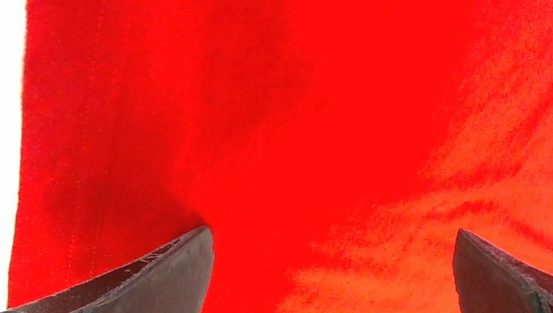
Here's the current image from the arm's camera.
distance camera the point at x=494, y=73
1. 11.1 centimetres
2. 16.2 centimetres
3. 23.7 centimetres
2
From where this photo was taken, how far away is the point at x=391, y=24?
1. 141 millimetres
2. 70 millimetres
1
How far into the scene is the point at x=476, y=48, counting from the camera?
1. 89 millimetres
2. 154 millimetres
2
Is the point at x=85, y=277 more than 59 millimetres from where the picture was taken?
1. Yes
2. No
1
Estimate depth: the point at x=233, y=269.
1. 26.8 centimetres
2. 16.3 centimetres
2
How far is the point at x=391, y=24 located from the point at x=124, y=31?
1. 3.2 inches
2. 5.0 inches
1
